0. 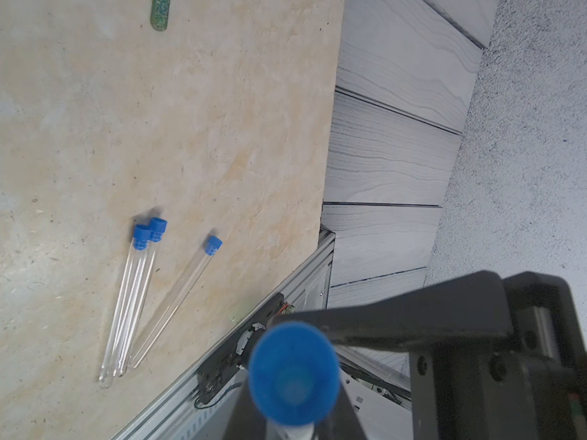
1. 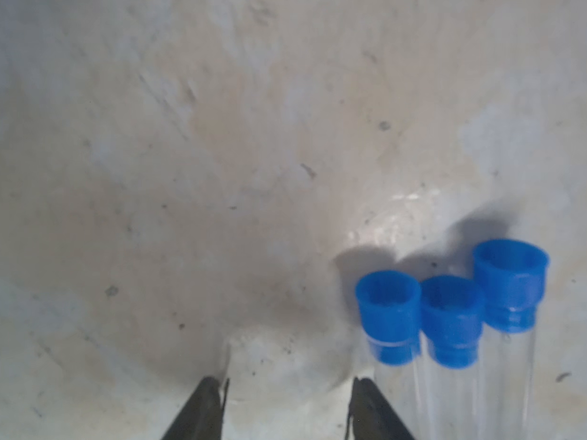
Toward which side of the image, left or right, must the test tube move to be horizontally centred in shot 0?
Right.

